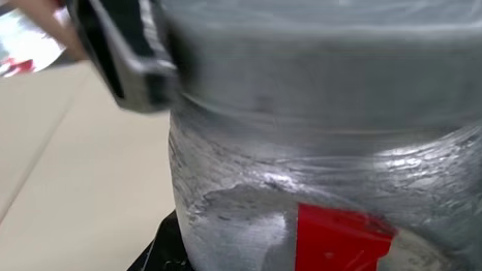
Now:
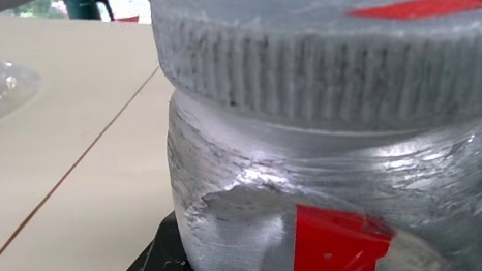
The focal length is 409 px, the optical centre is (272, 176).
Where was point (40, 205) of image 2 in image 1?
out of view
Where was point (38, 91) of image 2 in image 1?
out of view
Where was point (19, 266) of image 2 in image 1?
out of view
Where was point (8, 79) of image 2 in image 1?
out of view
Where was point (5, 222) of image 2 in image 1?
out of view
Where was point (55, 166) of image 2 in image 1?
out of view
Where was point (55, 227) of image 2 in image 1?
out of view
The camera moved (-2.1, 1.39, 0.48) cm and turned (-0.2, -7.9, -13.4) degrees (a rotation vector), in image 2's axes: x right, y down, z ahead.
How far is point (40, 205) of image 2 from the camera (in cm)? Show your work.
Match in image 1: out of view, so can't triangulate
Estimated depth: about 27.4 cm
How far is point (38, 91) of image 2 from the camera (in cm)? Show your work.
Match in image 1: out of view, so can't triangulate
Estimated depth: about 40.8 cm
